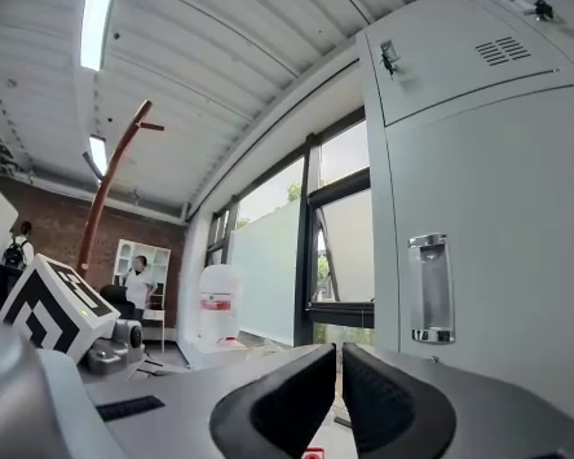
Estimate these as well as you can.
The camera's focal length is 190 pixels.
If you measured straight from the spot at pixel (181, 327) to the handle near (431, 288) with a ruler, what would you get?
~405 cm
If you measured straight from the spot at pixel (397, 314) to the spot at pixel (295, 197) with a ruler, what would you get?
~169 cm
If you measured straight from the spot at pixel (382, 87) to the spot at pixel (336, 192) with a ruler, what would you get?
~106 cm
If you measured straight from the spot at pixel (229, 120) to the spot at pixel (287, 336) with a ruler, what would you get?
~221 cm
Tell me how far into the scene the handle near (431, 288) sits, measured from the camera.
~15 cm
